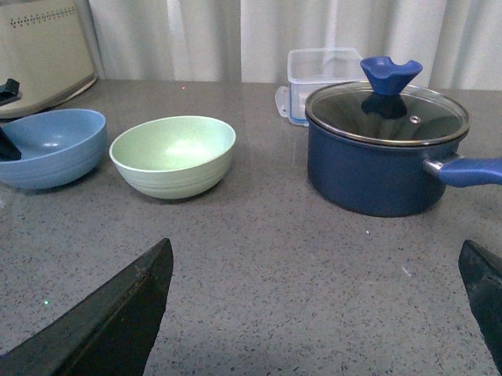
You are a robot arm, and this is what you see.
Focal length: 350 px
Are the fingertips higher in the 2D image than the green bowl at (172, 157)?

No

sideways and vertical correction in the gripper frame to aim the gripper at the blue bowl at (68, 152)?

22.9 centimetres left; 9.5 centimetres down

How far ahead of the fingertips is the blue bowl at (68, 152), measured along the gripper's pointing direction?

Approx. 24.4 centimetres

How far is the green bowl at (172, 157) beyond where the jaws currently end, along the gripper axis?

Approx. 30.2 centimetres

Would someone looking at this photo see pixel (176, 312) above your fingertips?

No

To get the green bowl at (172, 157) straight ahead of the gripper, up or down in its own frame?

Down

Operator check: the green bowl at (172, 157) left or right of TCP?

Left

